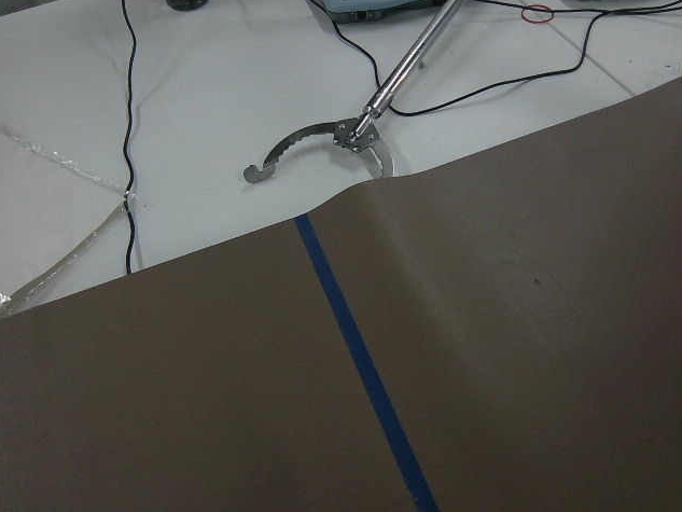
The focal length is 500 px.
Question: Who's farther from the camera here, the point at (183, 392) or the metal reach-grabber at (352, 132)? Use a full sentence.
Answer: Between the point at (183, 392) and the metal reach-grabber at (352, 132), the more distant from the lens is the metal reach-grabber at (352, 132).

Question: What is the distance between the camera and the point at (415, 482)? In cm, please. Use a full sentence.
Answer: The estimated depth of the point at (415, 482) from the camera is 25.5 centimetres.

Question: In this picture, how far from the camera is the point at (235, 413)? In cm, please. Use a full sentence.
Answer: The distance from the camera to the point at (235, 413) comes out to 28.6 centimetres.

Question: is the point at (292, 110) closer than 28 centimetres to the camera
Answer: No.

Question: Could you estimate how far the point at (184, 155) is from the camera? In cm, please. Use a full sentence.
Answer: The z-distance from the camera to the point at (184, 155) is 56.7 centimetres.

Question: If I'm looking through this camera, how far away is the point at (213, 371)? In cm, please. Tell me briefly.
Answer: The point at (213, 371) is at a depth of 30.2 centimetres.

Question: Depth estimate for the point at (398, 266), please. In cm, please. Use a full sentence.
Answer: The point at (398, 266) appears at a camera distance of 32.9 centimetres.

Question: Compute the norm of the vector from the metal reach-grabber at (352, 132) to the point at (183, 392). In cm, please. Use a full sentence.
Answer: The distance of the metal reach-grabber at (352, 132) from the point at (183, 392) is about 33.2 centimetres.

